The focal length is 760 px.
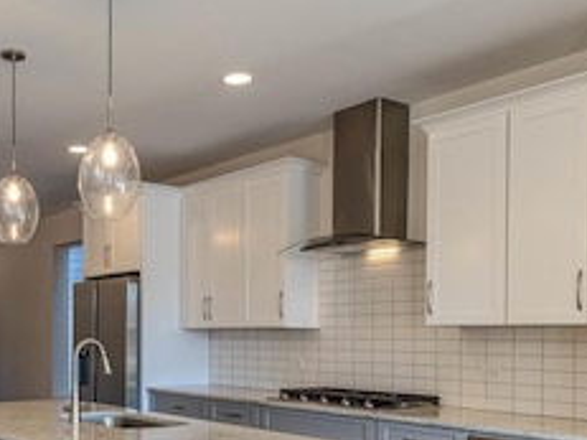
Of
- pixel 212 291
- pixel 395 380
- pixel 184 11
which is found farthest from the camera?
pixel 212 291

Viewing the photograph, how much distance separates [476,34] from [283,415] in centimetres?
216

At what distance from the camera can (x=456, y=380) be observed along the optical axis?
4256mm

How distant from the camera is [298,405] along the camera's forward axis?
13.8 feet

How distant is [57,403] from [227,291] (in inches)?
66.6

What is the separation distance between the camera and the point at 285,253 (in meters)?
4.91

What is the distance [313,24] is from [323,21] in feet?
0.15

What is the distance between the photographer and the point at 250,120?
4858 millimetres

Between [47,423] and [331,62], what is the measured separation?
2.18 meters

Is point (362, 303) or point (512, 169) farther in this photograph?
point (362, 303)

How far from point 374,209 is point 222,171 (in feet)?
6.36

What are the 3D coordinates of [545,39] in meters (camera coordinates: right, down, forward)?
(1.07, -0.76, 3.77)

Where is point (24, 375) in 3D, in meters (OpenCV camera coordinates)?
(-3.06, 1.75, 8.13)

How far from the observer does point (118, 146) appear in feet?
9.55

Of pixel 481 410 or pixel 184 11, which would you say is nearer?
pixel 184 11

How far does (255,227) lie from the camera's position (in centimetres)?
509

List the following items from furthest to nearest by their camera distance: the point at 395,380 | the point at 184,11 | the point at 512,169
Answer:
the point at 395,380 > the point at 512,169 > the point at 184,11

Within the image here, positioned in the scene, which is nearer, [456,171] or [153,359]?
[456,171]

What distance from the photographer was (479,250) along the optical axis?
392 centimetres

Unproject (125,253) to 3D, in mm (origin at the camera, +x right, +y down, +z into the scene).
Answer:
(-1264, 250, 5594)

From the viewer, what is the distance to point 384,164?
14.6 ft

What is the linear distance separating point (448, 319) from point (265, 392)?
1.50 metres

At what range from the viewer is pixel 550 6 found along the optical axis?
3.41 meters
